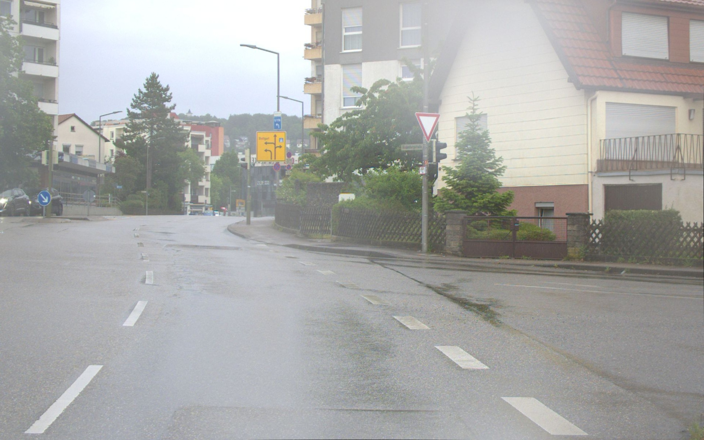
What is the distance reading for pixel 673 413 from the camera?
9.18 metres

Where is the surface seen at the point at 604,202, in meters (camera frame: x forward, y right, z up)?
(32.62, 6.61, 0.34)

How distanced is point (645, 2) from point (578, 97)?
10.5 ft

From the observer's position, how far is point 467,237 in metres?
31.1

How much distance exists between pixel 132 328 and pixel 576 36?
22350mm

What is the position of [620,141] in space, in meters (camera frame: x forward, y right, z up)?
(32.68, 7.06, 1.92)

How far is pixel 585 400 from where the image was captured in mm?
9667

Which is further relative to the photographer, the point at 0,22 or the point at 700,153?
the point at 0,22

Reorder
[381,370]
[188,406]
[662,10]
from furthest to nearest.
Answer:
[662,10] → [381,370] → [188,406]

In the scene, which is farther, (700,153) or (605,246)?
(700,153)

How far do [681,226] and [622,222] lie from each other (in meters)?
1.51

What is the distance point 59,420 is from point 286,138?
5438 centimetres

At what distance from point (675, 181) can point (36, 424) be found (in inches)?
955

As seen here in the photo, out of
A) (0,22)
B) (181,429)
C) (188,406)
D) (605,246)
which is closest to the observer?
(181,429)

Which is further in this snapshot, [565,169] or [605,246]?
[565,169]

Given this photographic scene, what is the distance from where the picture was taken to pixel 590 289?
20.2m

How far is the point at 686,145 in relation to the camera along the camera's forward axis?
33764mm

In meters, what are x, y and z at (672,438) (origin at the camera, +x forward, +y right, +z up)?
(8.11, 2.09, -1.43)

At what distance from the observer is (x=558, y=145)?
112 feet

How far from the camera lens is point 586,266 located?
87.8ft

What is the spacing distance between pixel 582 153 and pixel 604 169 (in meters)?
0.83

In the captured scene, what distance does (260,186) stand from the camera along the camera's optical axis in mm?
51203

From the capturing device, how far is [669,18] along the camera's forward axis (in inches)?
1354
